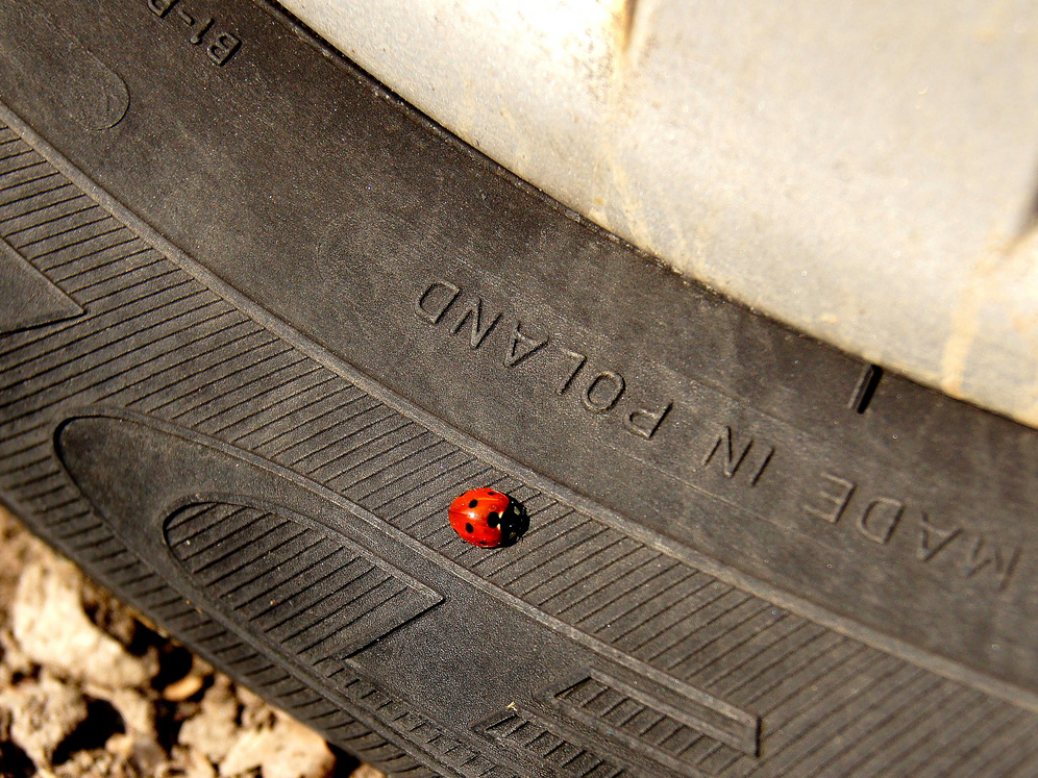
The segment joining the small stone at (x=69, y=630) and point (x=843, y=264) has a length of 8.9 cm.
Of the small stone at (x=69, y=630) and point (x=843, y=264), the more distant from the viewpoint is the small stone at (x=69, y=630).
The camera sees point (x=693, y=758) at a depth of 10.4 cm.
